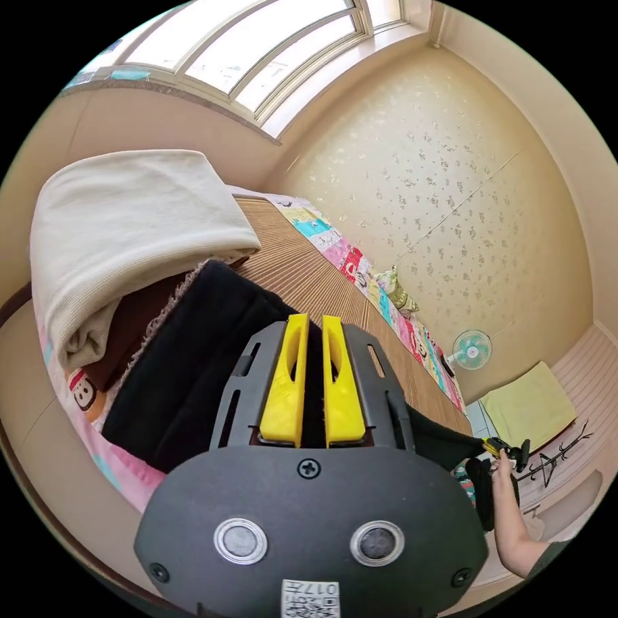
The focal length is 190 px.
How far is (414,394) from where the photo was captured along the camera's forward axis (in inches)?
29.89

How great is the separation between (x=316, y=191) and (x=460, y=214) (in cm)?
142.2

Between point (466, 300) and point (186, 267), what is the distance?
228.5 cm

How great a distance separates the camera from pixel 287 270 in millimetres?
665

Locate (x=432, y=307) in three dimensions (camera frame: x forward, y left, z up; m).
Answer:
(1.756, -1.305, 0.030)

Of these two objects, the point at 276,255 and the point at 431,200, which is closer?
the point at 276,255

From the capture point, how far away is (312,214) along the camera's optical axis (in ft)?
4.75

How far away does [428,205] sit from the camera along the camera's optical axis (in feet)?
4.60

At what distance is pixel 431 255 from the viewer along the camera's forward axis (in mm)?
1569

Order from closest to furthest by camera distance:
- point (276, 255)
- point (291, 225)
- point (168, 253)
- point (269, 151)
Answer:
point (168, 253) → point (276, 255) → point (291, 225) → point (269, 151)

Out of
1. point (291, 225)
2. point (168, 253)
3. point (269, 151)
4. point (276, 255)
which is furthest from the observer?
point (269, 151)

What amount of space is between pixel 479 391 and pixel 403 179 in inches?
113.67

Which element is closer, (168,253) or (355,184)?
(168,253)

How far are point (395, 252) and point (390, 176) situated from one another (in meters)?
0.74

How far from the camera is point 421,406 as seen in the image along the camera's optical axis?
73.0 cm

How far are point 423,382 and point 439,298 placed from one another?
45.61 inches

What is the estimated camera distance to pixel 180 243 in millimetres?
218

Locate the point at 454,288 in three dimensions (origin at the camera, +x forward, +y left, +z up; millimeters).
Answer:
(1602, -1486, 230)

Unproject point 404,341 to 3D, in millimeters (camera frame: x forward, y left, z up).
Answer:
(1189, -655, -216)

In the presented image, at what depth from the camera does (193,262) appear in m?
0.26

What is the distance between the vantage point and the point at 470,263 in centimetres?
144.4

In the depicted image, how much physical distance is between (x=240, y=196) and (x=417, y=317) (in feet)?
6.38

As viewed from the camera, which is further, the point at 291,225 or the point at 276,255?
the point at 291,225
